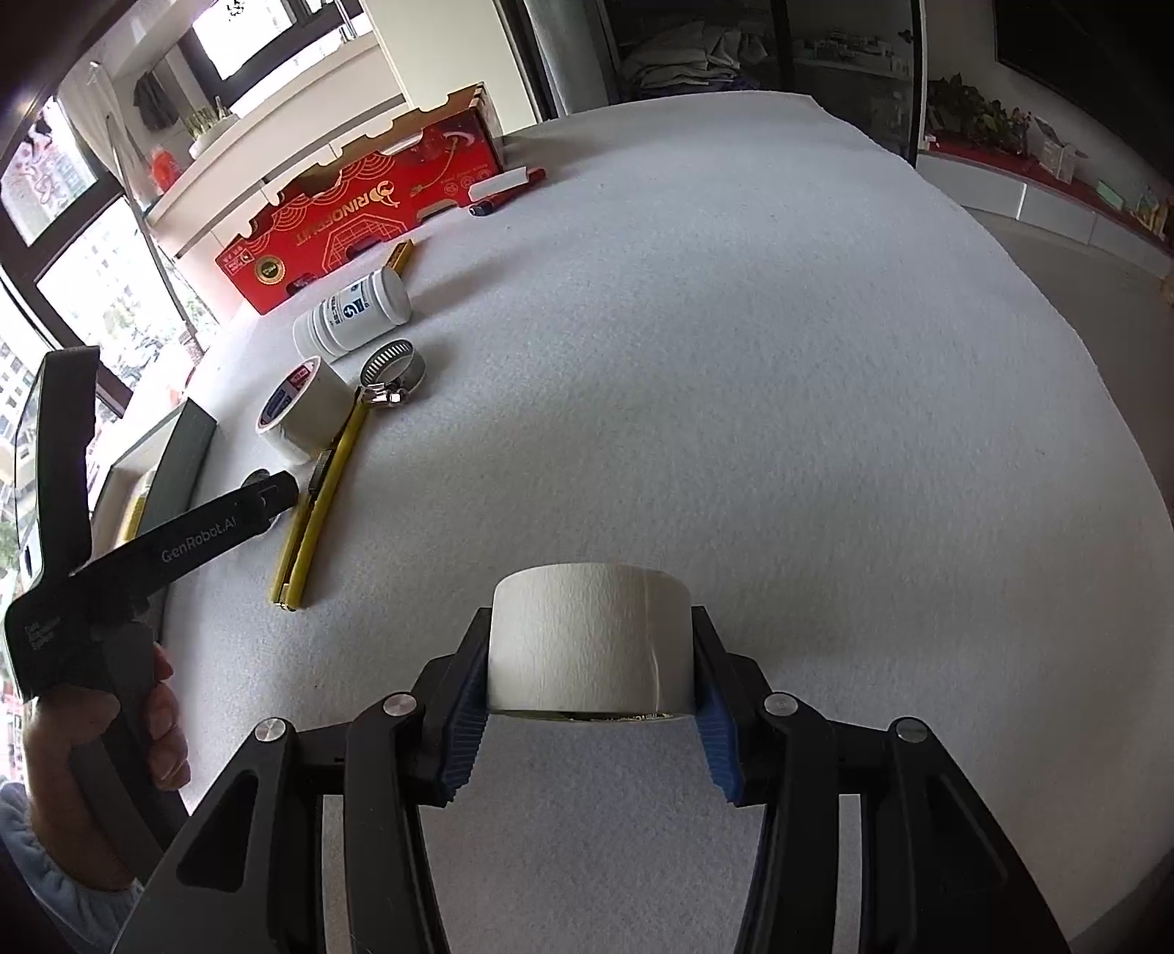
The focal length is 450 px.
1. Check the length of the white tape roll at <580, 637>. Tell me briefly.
Estimated 1.7 in.
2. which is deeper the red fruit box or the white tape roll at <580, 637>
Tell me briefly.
The red fruit box is farther.
